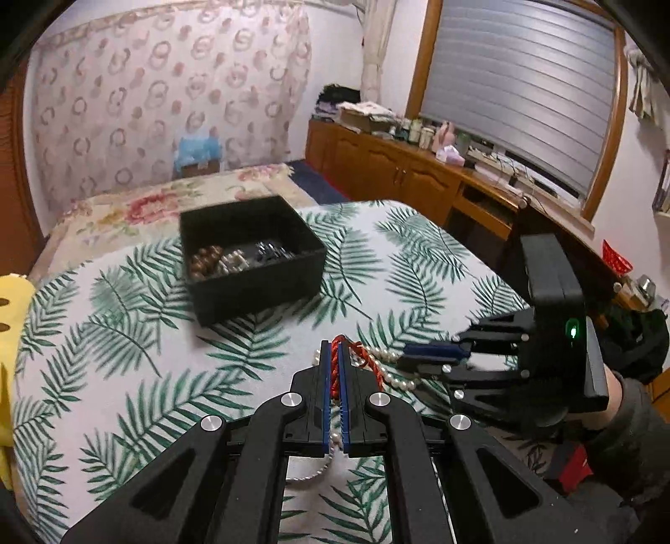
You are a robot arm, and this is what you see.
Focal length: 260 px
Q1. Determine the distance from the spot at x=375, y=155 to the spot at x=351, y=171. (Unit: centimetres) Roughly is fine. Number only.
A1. 27

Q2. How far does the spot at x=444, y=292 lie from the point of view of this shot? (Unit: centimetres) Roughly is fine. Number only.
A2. 31

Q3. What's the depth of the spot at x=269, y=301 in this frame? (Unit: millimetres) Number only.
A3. 235

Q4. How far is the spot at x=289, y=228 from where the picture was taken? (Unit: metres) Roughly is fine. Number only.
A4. 0.29

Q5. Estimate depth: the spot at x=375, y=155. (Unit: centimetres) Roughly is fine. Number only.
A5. 153

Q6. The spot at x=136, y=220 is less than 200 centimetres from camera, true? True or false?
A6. True

